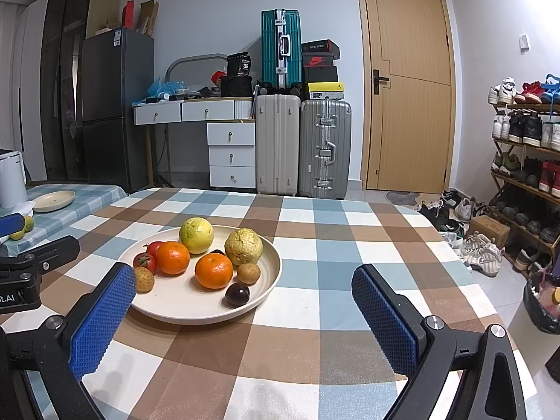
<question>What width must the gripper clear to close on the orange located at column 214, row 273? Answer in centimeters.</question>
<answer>Around 4.1 cm, I'd say.</answer>
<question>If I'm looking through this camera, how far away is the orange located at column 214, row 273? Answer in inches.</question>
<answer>I'd estimate 10.4 in.</answer>
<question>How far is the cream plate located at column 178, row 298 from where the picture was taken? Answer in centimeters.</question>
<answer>Maybe 25.9 cm.</answer>
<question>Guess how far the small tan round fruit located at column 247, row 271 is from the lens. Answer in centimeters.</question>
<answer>It's about 27.6 cm away.</answer>
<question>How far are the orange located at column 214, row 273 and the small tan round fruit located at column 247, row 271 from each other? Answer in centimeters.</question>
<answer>Just about 3.7 cm.</answer>
